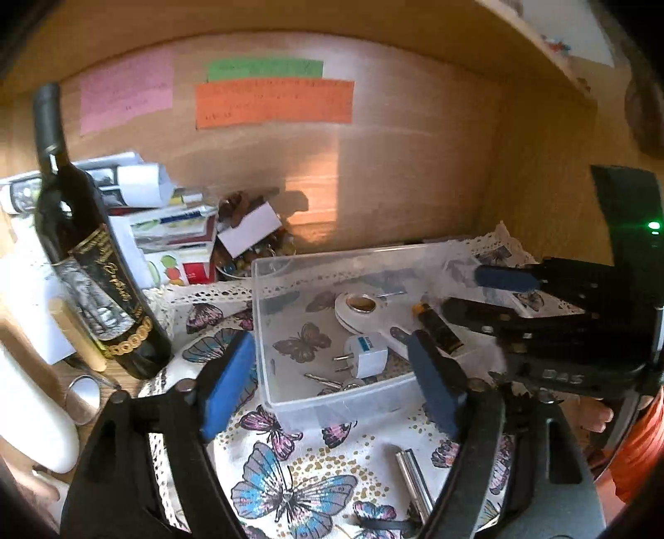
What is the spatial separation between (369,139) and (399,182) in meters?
0.093

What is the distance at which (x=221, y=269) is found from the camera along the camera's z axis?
0.925 ft

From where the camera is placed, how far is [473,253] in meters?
0.415

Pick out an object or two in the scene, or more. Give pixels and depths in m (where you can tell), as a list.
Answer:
- butterfly-print cloth (299, 489)
- dark wine bottle (96, 265)
- silver cylinder (411, 481)
- orange cap (418, 310): 0.291 m
- white plug adapter (365, 353): 0.205 m
- clear plastic box (266, 332)

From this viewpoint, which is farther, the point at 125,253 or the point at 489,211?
the point at 489,211

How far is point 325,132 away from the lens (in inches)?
12.22

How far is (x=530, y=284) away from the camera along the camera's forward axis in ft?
0.487

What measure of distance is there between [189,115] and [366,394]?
34.2cm

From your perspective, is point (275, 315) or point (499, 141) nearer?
point (275, 315)

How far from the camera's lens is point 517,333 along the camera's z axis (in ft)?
0.344

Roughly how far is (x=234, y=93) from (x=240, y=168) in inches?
4.03

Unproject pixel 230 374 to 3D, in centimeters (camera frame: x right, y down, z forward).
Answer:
(-3.8, 4.1, 8.5)

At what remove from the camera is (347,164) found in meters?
0.349

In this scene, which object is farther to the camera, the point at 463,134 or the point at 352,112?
the point at 463,134

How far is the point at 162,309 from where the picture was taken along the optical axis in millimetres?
237

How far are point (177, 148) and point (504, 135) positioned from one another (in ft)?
1.798

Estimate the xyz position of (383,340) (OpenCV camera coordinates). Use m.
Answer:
(0.047, 0.066, 0.223)

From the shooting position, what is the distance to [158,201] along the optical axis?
19.3 cm
